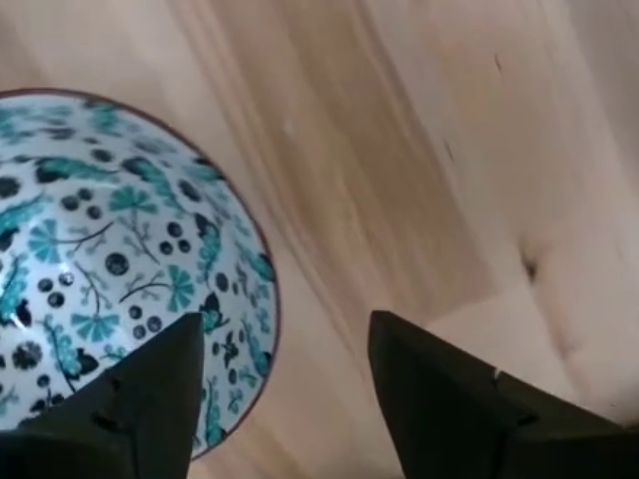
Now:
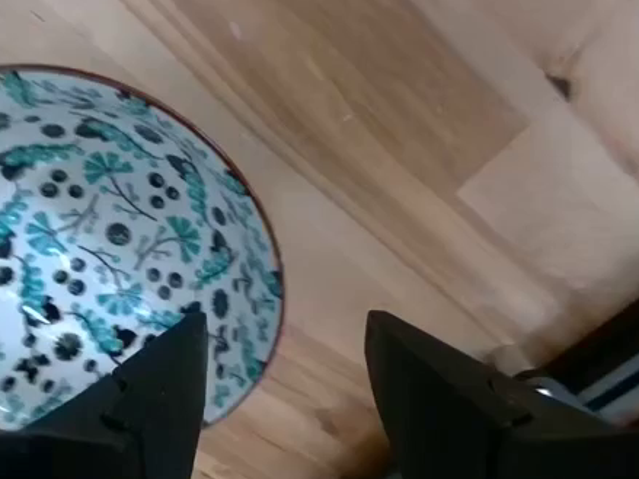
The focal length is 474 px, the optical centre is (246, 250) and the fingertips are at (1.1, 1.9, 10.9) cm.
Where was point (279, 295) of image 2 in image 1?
[264, 375]
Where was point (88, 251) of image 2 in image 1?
[81, 269]
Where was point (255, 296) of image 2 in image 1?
[236, 367]
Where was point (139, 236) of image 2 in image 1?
[135, 272]
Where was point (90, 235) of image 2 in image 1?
[90, 256]
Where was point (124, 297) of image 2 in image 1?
[98, 324]
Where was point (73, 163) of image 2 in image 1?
[103, 188]
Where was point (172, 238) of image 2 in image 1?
[166, 284]
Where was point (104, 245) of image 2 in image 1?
[98, 269]
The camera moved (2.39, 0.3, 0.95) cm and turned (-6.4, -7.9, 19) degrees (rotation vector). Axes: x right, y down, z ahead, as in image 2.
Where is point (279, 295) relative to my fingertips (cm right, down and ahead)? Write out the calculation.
In image 1: (264, 375)
Lens distortion: small
With the camera's turn undone = (264, 375) rotated by (6.4, 7.9, -19) degrees = (359, 299)
Parallax in x = 359 - 279 = 80 px
Pixels from centre = 359 - 246 = 113 px
Depth = (focal length × move right - pixels from centre × move ahead) / parallax = (474 × 2.39 - 113 × 0.95) / 80 = (1132.86 - 107.35) / 80 = 1025.51 / 80 = 12.8 cm
Right of the camera = (x - centre x) × depth / focal length = (279 - 246) × 12.8 / 474 = 0.9 cm
Down from the camera = (y - centre y) × depth / focal length = (295 - 250) × 12.8 / 474 = 1.2 cm
From the fingertips = (right, down, depth) - fingertips = (0.9, 1.2, 12.8) - (1.1, 1.9, 10.9) = (-0.2, -0.7, 1.9) cm
Between the fingers? no
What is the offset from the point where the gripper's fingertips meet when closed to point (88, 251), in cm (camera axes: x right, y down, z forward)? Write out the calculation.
In image 1: (81, 269)
Lens distortion: small
With the camera's turn undone = (81, 269) rotated by (6.4, 7.9, -19) degrees = (157, 257)
Parallax in x = 157 - 88 = 69 px
Pixels from centre = 157 - 246 = -89 px
Depth = (focal length × move right - pixels from centre × move ahead) / parallax = (474 × 2.39 - (-89) × 0.95) / 69 = (1132.86 - (-84.55)) / 69 = 1217.41 / 69 = 17.6 cm
Right of the camera = (x - centre x) × depth / focal length = (88 - 246) × 17.6 / 474 = -5.9 cm
Down from the camera = (y - centre y) × depth / focal length = (251 - 250) × 17.6 / 474 = 0.0 cm
From the fingertips = (right, down, depth) - fingertips = (-5.9, 0.0, 17.6) - (1.1, 1.9, 10.9) = (-7.0, -1.9, 6.7) cm
Between the fingers? no
